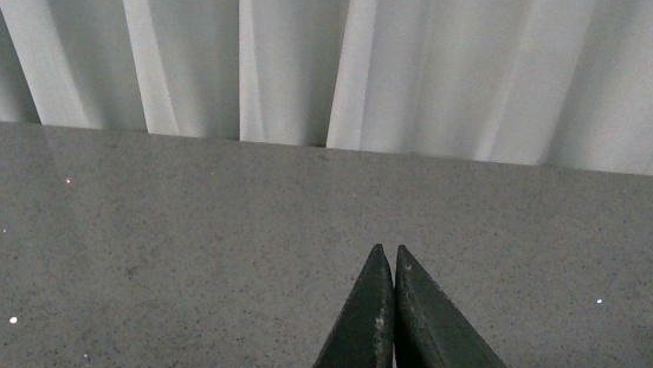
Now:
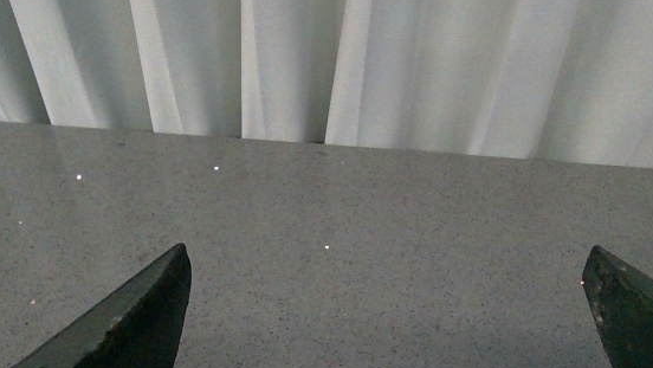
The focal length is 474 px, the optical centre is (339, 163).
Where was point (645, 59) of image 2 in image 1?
out of view
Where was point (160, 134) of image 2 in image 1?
[154, 135]
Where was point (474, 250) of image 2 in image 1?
[483, 265]
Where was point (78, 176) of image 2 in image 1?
[67, 181]
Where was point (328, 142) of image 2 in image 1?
[329, 146]
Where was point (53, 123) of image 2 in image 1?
[44, 123]
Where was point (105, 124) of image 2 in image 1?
[97, 125]
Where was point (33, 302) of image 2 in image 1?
[14, 320]
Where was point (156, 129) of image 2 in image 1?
[151, 130]
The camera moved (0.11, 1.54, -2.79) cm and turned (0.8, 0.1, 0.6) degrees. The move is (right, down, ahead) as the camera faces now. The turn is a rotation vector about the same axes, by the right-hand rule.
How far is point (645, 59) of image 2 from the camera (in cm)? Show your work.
In image 1: out of view, so can't triangulate
Estimated depth ≈ 56.8 cm
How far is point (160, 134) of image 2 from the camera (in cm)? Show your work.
In image 1: (154, 135)
Lens distortion: small
Corrected for the turn = (154, 135) rotated by (-0.8, -0.1, -0.6) degrees = (153, 144)
Parallax in y = 144 - 134 = 10 px
Pixels from centre = 144 - 163 = -19 px
Depth = (focal length * move down - pixels from centre * move ahead) / parallax = (474 * 1.54 - (-19) * (-2.79)) / 10 = (729.96 - 53.01) / 10 = 676.95 / 10 = 67.7 cm
